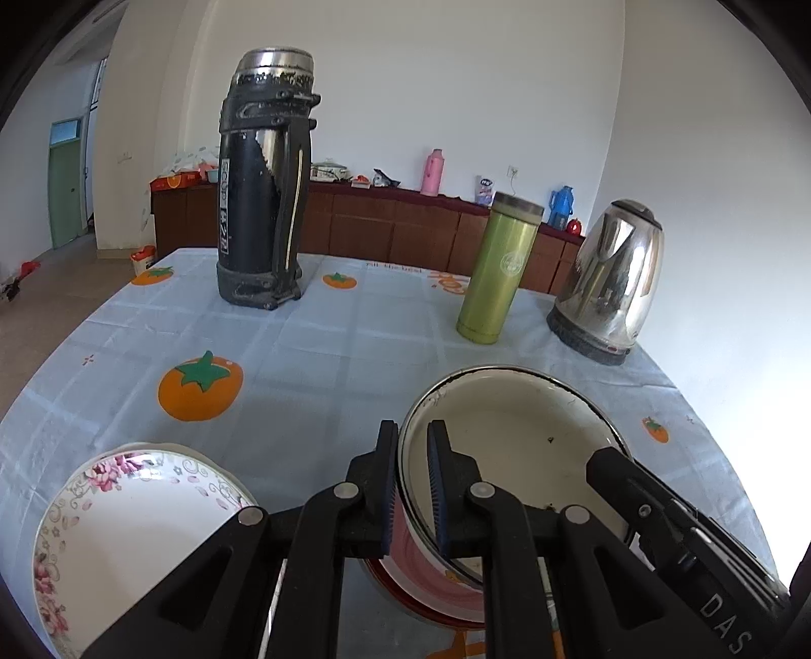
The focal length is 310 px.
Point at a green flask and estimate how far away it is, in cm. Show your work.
Position in the image: (500, 268)
Edge pixels: (474, 263), (521, 277)
Apparent size = √((521 − 474)² + (277 − 263)²) = 49 px
Actual size ≈ 5.7 cm
Depth = focal length × actual size ÷ apparent size = 310 × 5.7 ÷ 49 = 36.1 cm
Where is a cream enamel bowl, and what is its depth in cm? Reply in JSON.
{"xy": [512, 435], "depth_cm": 14.9}
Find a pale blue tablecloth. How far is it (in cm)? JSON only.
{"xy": [330, 345], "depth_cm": 32.8}
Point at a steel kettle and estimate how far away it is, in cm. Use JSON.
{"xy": [608, 283], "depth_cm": 38.5}
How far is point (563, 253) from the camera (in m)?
1.999
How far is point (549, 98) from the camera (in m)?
1.637
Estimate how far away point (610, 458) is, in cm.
10.1
